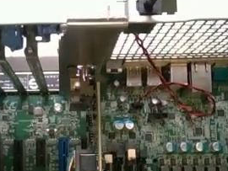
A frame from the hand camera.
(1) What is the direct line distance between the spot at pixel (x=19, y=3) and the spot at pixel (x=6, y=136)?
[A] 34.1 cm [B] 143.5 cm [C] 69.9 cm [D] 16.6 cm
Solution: D
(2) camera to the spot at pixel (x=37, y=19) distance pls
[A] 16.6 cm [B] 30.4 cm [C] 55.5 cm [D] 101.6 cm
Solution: A
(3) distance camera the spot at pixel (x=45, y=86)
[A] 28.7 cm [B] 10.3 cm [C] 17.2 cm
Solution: A
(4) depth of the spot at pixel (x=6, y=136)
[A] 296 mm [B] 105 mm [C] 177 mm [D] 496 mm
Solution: A
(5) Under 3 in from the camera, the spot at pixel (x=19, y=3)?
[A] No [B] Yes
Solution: A
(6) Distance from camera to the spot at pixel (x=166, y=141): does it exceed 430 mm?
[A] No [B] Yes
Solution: A
